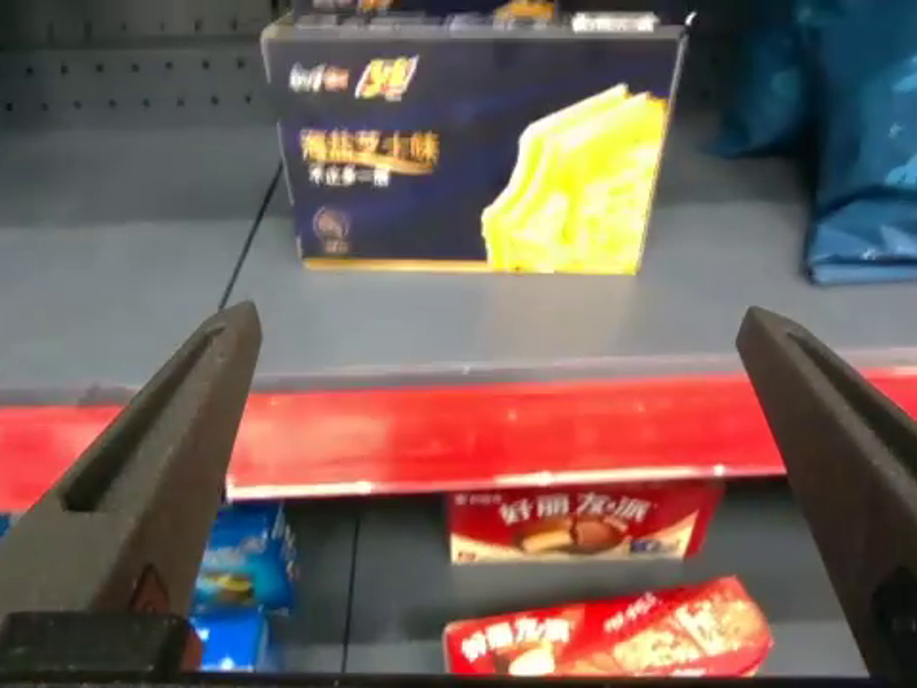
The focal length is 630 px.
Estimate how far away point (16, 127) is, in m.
0.47
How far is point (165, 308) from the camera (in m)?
0.29
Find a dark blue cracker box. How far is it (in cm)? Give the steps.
Location: (476, 123)
Opposite edges: (281, 149), (665, 137)
Apparent size = sqrt((665 - 281)**2 + (149 - 137)**2) = 384 px
Real size ~ 17.1 cm
Depth = focal length * real size / apparent size = 630 * 17.1 / 384 = 28.1 cm
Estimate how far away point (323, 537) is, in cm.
68.7
